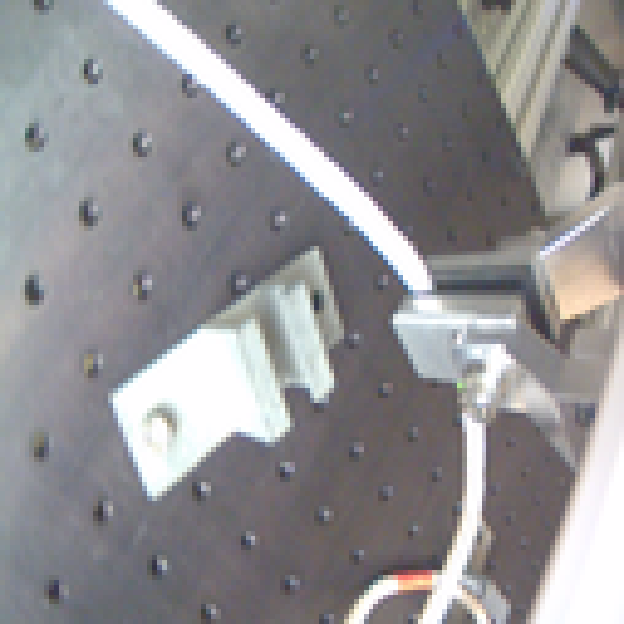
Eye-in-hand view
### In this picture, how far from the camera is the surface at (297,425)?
7.7 inches

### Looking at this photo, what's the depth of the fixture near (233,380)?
6.4 inches

